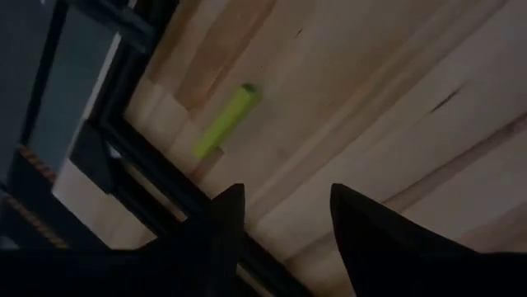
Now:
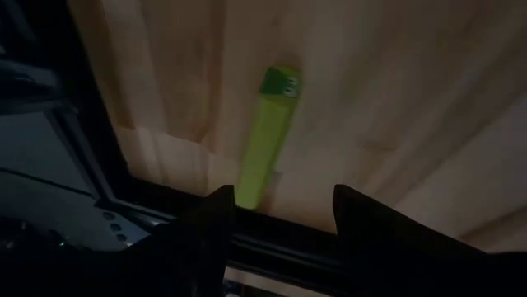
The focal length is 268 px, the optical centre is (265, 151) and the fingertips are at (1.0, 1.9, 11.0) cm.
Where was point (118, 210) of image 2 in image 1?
[100, 132]
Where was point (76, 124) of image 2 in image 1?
[133, 58]
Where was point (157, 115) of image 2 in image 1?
[175, 82]
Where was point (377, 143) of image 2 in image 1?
[283, 150]
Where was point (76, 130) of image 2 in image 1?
[128, 63]
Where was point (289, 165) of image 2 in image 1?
[231, 148]
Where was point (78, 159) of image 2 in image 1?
[109, 81]
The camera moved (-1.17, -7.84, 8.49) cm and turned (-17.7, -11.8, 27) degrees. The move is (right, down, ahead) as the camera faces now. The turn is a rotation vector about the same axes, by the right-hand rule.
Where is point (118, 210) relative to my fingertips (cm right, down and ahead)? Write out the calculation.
Match in image 1: (100, 132)
Lens distortion: small
With the camera's turn undone = (100, 132) rotated by (17.7, 11.8, -27) degrees = (154, 115)
Parallax in y = 115 − 210 = -95 px
Pixels from centre = 115 − 151 = -36 px
Depth = (focal length × move down − pixels from centre × move ahead) / parallax = (268 × (-7.84) − (-36) × 8.49) / (-95) = (-2101.12 − (-305.64)) / (-95) = -1795.48 / (-95) = 18.9 cm
Right of the camera ≈ -10.6 cm
Down from the camera ≈ 4.2 cm
Offset = (right, down, depth) − fingertips = (-10.6, 4.2, 18.9) − (1.0, 1.9, 11.0) = (-11.6, 2.3, 7.9) cm
If I closed now, would that point be between the fingertips? no
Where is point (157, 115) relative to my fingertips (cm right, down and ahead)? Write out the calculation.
Match in image 1: (175, 82)
Lens distortion: small
With the camera's turn undone = (175, 82) rotated by (17.7, 11.8, -27) degrees = (184, 34)
Parallax in y = 34 − 115 = -81 px
Pixels from centre = 34 − 151 = -117 px
Depth = (focal length × move down − pixels from centre × move ahead) / parallax = (268 × (-7.84) − (-117) × 8.49) / (-81) = (-2101.12 − (-993.33)) / (-81) = -1107.79 / (-81) = 13.7 cm
Right of the camera = (x − centre x) × depth / focal length = (157 − 265) × 13.7 / 268 = -5.5 cm
Down from the camera = (y − centre y) × depth / focal length = (115 − 151) × 13.7 / 268 = -1.8 cm
Offset = (right, down, depth) − fingertips = (-5.5, -1.8, 13.7) − (1.0, 1.9, 11.0) = (-6.5, -3.7, 2.7) cm
If I closed now, would that point be between the fingertips? no
